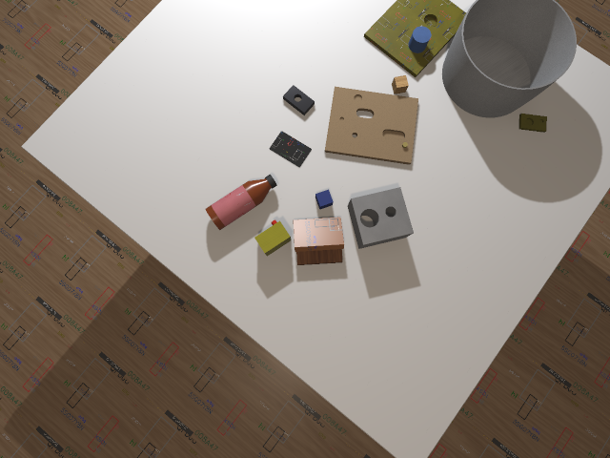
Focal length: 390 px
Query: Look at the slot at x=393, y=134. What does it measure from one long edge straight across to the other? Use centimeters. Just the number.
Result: 2.3
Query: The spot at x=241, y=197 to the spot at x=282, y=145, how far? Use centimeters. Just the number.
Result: 17.3
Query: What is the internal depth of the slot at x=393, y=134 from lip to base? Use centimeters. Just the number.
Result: 0.7
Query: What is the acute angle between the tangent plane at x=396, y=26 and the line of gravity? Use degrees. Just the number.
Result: 90
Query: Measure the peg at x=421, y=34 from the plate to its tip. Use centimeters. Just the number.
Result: 4.0
